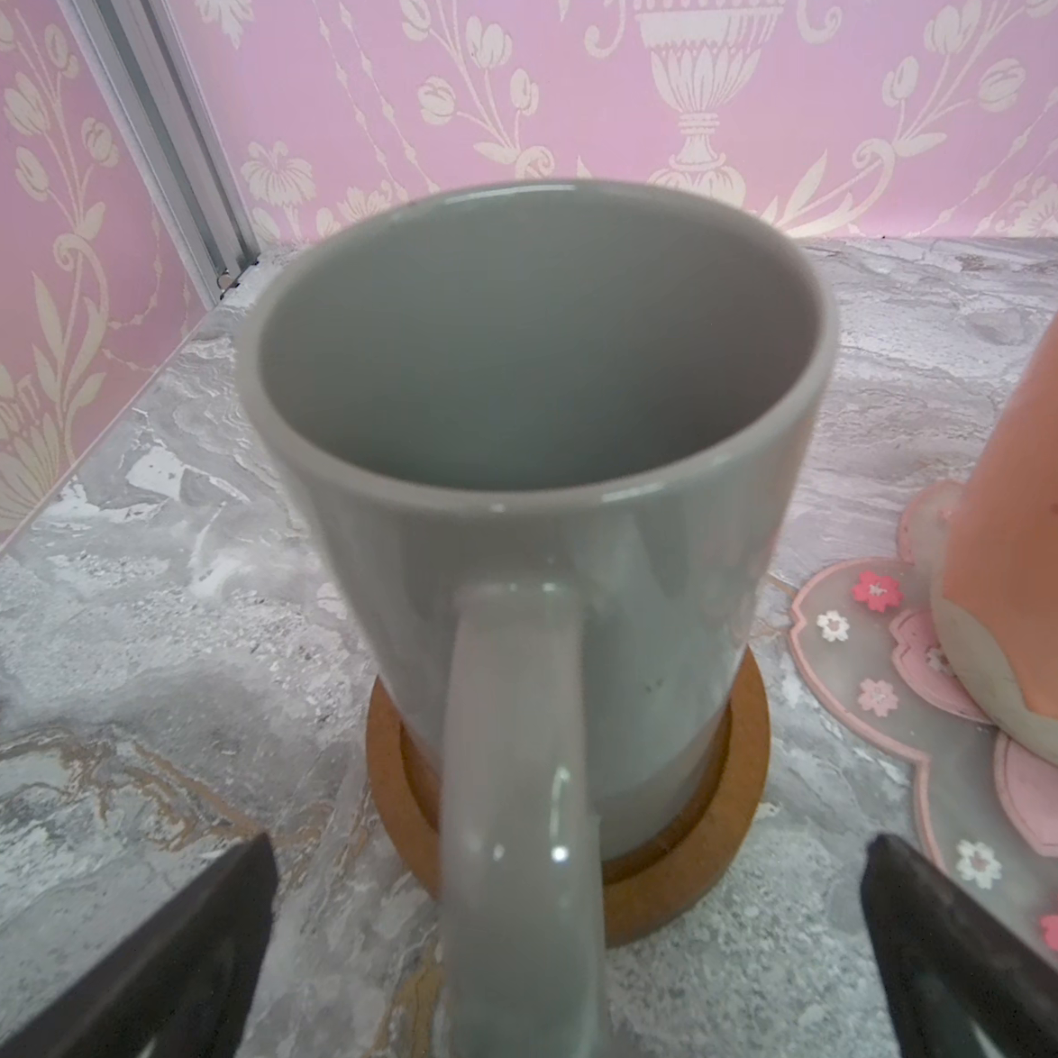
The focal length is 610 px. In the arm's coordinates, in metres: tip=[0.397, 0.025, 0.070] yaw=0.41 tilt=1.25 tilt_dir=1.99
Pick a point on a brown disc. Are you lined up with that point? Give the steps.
Brown disc: at (655, 880)
Spot straight below the gripper: (568, 866)
Gap right in the picture ≈ 0.019 m
Gap up in the picture ≈ 0.011 m (as if seen from straight overhead; perspective puts the point's pixel below the landing spot)
Picture right, in the arm's axes = (cos(yaw), sin(yaw)) = (cos(0.41), sin(0.41)) = (0.917, 0.399)
Picture up, in the arm's axes = (-sin(yaw), cos(yaw)) = (-0.399, 0.917)
Move = gap right × picture right + gap up × picture up = 0.019 × (0.917, 0.399) + 0.011 × (-0.399, 0.917) = (0.013, 0.018) m
New position = tip + move = (0.397, 0.025) + (0.013, 0.018) = (0.410, 0.043) m
Length of the move = √(0.013² + 0.018²) = 0.022 m
Lined up (within 0.02 m)? 0.022 ≥ 0.02, so no
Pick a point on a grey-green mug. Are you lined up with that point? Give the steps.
Grey-green mug: at (534, 369)
Spot straight below the gripper: (568, 866)
Gap right in the picture ≈ -0.005 m
Gap up in the picture ≈ 0.081 m
Picture right, in the arm's axes = (cos(yaw), sin(yaw)) = (cos(0.41), sin(0.41)) = (0.917, 0.399)
Picture up, in the arm's axes = (-sin(yaw), cos(yaw)) = (-0.399, 0.917)
Move = gap right × picture right + gap up × picture up = -0.005 × (0.917, 0.399) + 0.081 × (-0.399, 0.917) = (-0.037, 0.072) m
New position = tip + move = (0.397, 0.025) + (-0.037, 0.072) = (0.360, 0.097) m
Length of the move = √((-0.037)² + 0.072²) = 0.081 m
Lined up (within 0.02 m)? 0.081 ≥ 0.02, so no
